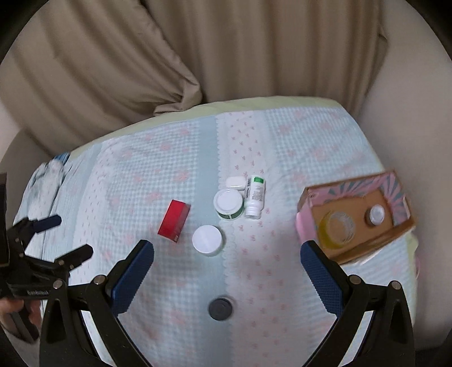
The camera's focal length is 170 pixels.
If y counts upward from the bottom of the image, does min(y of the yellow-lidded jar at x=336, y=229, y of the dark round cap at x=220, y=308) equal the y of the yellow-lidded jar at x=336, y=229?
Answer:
no
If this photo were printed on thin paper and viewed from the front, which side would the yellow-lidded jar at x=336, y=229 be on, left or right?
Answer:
right
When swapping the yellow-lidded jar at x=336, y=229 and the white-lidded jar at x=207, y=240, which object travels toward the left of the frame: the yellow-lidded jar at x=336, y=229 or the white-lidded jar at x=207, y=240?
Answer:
the yellow-lidded jar
